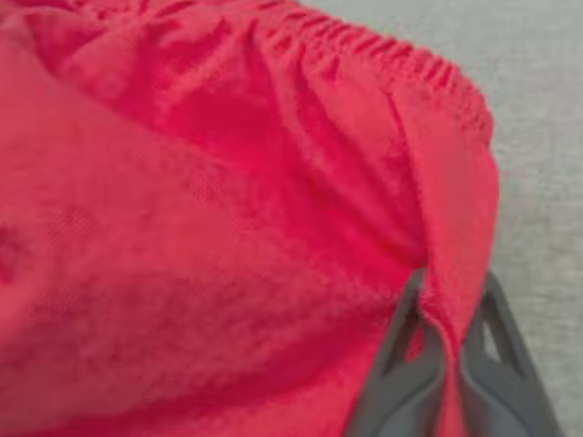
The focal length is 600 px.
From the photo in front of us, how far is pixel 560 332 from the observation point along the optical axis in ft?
0.390

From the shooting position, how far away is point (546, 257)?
134 mm

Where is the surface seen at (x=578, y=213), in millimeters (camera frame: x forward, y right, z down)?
(139, 72, -2)

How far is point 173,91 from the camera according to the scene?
14.0cm

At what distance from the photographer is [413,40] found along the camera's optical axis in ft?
0.736

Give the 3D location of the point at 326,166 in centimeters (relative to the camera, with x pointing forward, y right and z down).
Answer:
(12.5, 0.7, -1.1)

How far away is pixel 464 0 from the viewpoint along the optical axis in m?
0.241

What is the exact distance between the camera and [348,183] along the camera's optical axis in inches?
4.81

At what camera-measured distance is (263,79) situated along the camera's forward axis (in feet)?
0.448

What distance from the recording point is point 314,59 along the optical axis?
13.5cm

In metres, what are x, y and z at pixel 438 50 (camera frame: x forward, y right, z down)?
(0.213, 0.052, -0.062)

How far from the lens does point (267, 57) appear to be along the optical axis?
5.33 inches
